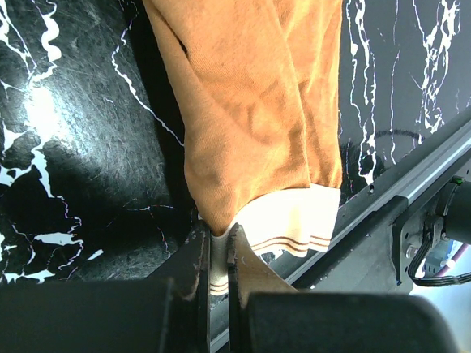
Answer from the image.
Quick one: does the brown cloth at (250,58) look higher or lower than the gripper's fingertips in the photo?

higher

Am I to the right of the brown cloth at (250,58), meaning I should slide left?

no

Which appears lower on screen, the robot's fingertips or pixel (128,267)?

pixel (128,267)

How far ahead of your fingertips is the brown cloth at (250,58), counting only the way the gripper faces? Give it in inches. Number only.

1.5

